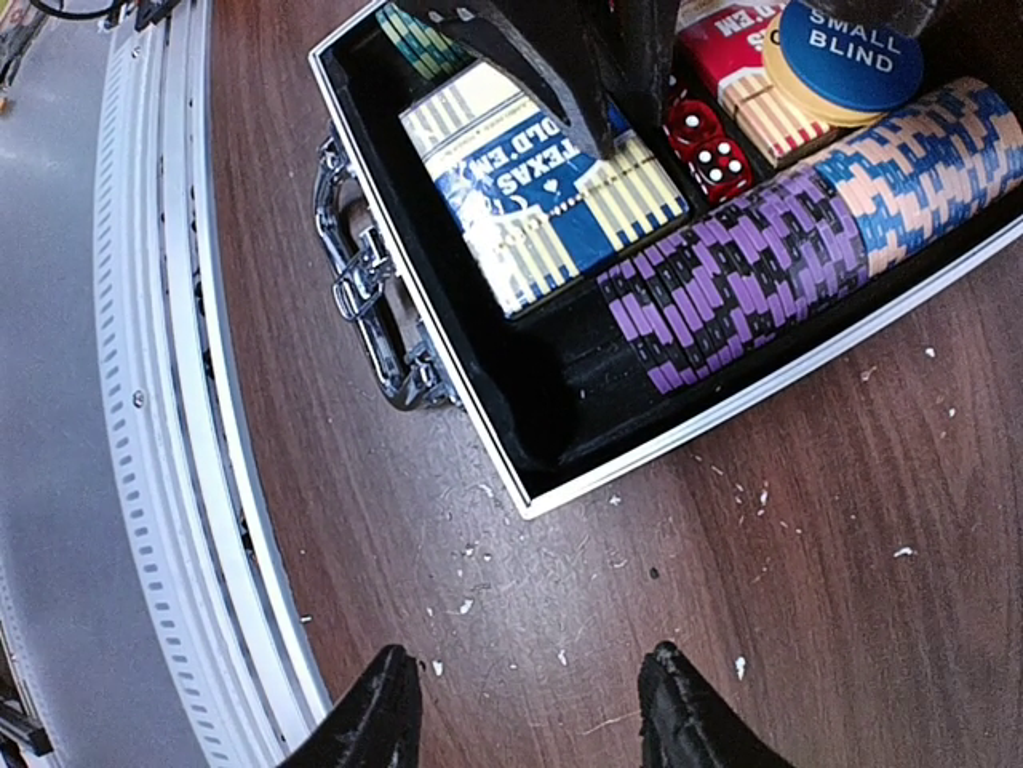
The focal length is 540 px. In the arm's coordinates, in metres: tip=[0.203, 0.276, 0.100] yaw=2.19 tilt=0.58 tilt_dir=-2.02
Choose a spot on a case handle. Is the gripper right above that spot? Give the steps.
Case handle: pixel (360, 280)
Going straight down, the gripper lands at: (607, 560)
Error right in the image ~ -0.085 m
Error up in the image ~ 0.102 m
Image right, in the arm's axes = (cos(yaw), sin(yaw)) = (cos(2.19), sin(2.19)) = (-0.580, 0.814)
Image up, in the arm's axes = (-sin(yaw), cos(yaw)) = (-0.814, -0.580)
Move = error right * image right + error up * image up = -0.085 * (-0.580, 0.814) + 0.102 * (-0.814, -0.580) = (-0.034, -0.128) m
New position = tip + move = (0.203, 0.276) + (-0.034, -0.128) = (0.169, 0.148) m
Distance to move = sqrt((-0.034)**2 + (-0.128)**2) = 0.132 m
Lined up (within 0.02 m)? 0.132 >= 0.02, so no
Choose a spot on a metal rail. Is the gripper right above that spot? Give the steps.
Metal rail: pixel (159, 400)
Going straight down, the gripper lands at: (607, 560)
Error right in the image ~ -0.239 m
Error up in the image ~ 0.062 m
Image right, in the arm's axes = (cos(yaw), sin(yaw)) = (cos(2.19), sin(2.19)) = (-0.580, 0.814)
Image up, in the arm's axes = (-sin(yaw), cos(yaw)) = (-0.814, -0.580)
Move = error right * image right + error up * image up = -0.239 * (-0.580, 0.814) + 0.062 * (-0.814, -0.580) = (0.088, -0.231) m
New position = tip + move = (0.203, 0.276) + (0.088, -0.231) = (0.291, 0.045) m
Distance to move = sqrt(0.088**2 + (-0.231)**2) = 0.247 m
Lined up (within 0.02 m)? 0.247 >= 0.02, so no
